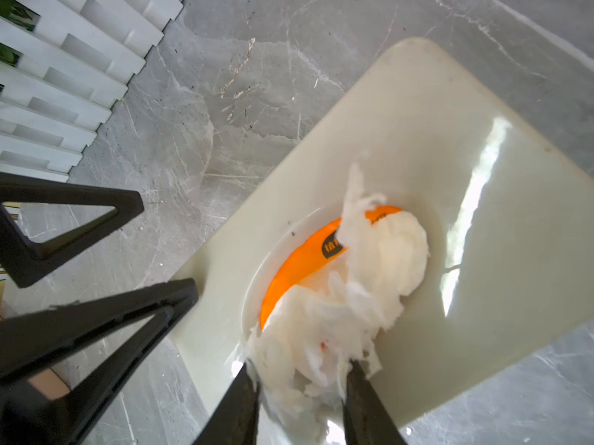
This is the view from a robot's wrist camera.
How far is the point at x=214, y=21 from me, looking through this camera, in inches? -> 10.3
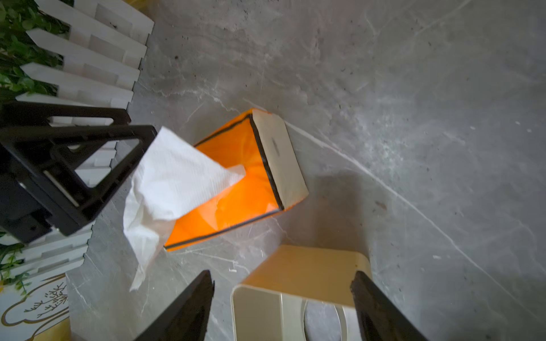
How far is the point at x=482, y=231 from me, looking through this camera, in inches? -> 6.7
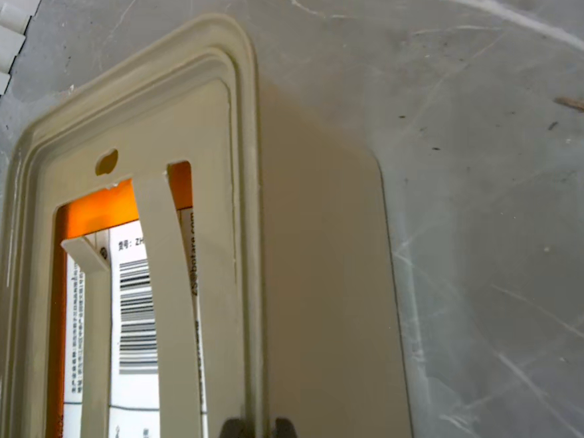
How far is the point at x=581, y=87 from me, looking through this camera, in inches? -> 5.9
